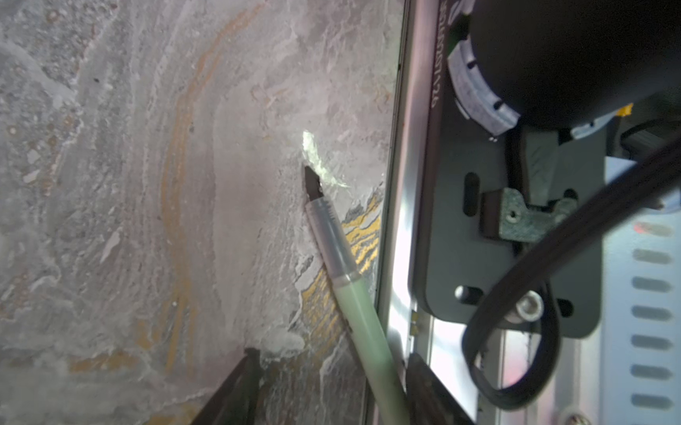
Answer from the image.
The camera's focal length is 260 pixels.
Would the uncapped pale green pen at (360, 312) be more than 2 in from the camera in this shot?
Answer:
yes
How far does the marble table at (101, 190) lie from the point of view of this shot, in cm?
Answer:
9.8 cm
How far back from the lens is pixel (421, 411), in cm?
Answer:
7.8 cm
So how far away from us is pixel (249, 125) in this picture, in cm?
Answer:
10.6 cm
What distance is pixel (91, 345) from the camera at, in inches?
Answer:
3.6 in
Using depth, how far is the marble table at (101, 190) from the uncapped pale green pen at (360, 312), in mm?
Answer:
107 mm
